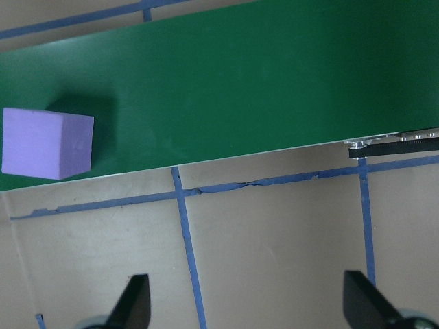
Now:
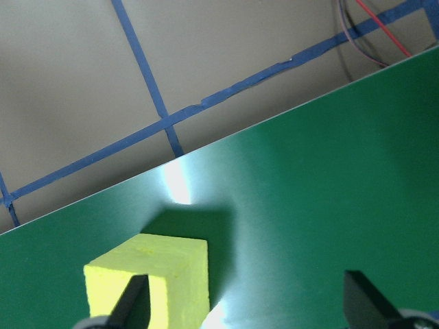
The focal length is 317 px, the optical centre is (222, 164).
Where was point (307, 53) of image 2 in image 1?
out of view
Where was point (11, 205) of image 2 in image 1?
out of view
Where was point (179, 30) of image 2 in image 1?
out of view
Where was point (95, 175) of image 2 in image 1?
[69, 37]
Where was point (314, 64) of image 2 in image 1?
out of view
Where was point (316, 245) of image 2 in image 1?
[243, 100]
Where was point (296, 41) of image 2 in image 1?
out of view
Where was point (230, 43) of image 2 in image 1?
out of view
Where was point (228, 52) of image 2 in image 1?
out of view
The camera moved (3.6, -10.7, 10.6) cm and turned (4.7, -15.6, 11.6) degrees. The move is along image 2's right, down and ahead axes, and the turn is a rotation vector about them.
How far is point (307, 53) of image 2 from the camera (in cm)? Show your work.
Match in image 1: out of view, so can't triangulate
Estimated depth ≈ 26.4 cm
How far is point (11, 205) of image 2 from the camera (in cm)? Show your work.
Match in image 1: out of view, so can't triangulate
Estimated depth ≈ 39.2 cm
